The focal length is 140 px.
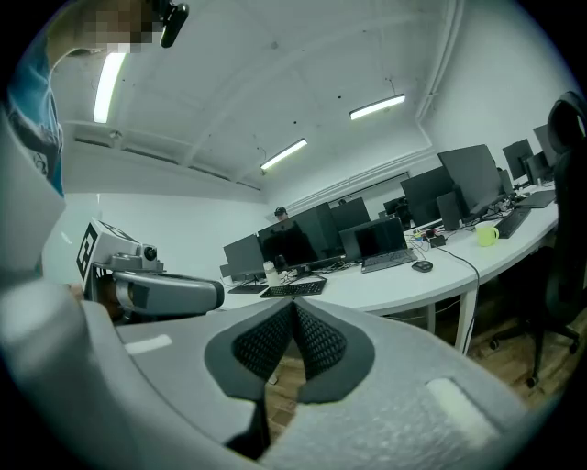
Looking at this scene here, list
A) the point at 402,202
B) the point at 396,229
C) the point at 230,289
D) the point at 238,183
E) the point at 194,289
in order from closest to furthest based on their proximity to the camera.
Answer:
the point at 194,289
the point at 396,229
the point at 230,289
the point at 402,202
the point at 238,183

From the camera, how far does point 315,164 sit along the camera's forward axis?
11.725ft

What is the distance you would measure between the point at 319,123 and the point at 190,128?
264.0cm

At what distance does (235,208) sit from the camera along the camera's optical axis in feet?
11.056

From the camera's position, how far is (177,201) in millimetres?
2149

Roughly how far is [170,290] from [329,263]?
1050 mm

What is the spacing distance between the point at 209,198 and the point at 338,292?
3.215 meters

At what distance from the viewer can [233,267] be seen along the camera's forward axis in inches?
56.03

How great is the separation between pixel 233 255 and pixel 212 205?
80.66 inches

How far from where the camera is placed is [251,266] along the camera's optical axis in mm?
1237

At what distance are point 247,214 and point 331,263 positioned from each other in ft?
10.304

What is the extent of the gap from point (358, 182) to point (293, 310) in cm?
374.9

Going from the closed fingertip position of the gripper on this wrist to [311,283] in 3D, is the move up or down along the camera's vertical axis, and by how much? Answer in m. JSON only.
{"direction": "down", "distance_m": 0.253}

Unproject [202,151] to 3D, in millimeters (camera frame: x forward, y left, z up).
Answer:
(2516, 2027, 1761)

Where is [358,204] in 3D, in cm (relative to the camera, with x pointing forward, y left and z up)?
(107.3, -53.7, 22.1)

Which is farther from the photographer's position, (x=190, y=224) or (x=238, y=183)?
(x=238, y=183)

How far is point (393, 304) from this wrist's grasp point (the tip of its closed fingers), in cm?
46.6

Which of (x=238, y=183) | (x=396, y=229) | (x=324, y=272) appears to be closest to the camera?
(x=396, y=229)

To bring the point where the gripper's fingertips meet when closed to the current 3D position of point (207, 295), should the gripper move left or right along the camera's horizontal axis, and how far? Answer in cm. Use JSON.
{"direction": "left", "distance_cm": 6.1}

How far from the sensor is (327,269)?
999 millimetres

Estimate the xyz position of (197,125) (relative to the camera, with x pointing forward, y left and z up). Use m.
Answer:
(1.812, 1.700, 1.879)

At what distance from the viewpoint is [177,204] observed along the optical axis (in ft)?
7.003

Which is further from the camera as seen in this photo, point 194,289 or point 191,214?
point 191,214

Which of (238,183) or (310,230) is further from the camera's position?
(238,183)

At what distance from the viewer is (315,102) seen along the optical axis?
207.2 cm

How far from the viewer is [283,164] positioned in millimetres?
3884

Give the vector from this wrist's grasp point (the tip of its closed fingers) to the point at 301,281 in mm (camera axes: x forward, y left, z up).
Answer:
(860, -65, -312)
